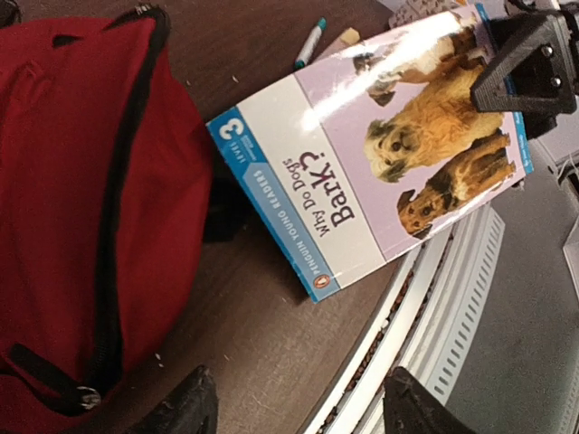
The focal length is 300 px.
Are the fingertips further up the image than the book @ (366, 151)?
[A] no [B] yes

A

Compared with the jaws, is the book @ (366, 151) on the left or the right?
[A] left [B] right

B

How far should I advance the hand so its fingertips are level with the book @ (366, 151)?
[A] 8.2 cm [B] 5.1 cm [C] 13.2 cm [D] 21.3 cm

C

